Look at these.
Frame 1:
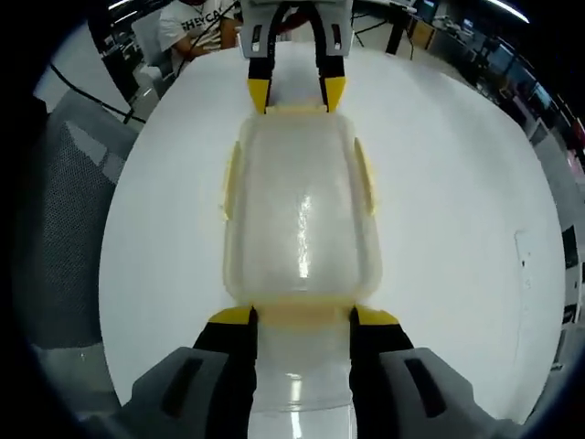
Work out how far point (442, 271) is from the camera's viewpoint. 5.4 inches.
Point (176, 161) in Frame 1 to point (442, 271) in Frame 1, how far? 11.3 inches.
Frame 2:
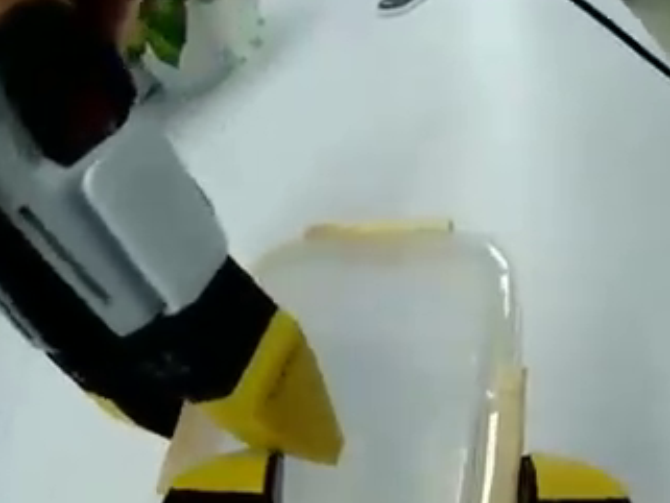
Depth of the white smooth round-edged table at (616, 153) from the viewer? 9.7 inches.
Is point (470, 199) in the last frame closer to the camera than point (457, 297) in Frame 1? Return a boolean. False
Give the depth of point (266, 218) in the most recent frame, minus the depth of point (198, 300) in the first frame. 7.7 inches.
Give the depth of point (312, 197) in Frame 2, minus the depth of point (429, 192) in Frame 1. 6.2 inches.
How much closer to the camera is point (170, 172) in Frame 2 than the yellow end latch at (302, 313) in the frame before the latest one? 1.7 inches.
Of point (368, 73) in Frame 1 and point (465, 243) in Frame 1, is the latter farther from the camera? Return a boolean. False
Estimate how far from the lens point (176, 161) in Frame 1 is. 6.8 inches.
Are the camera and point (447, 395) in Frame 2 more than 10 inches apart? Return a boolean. False
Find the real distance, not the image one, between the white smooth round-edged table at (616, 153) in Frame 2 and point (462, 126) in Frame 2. 4.6 inches.
